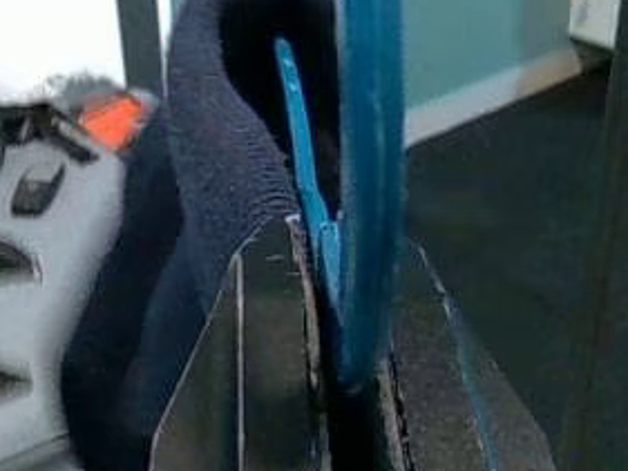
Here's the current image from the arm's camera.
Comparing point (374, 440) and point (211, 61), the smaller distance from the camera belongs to point (374, 440).
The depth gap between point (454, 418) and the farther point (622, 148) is 62.2 centimetres.
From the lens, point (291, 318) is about 7.8 centimetres away.
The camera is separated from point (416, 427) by 7.2 centimetres.
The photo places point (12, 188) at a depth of 100.2 centimetres.
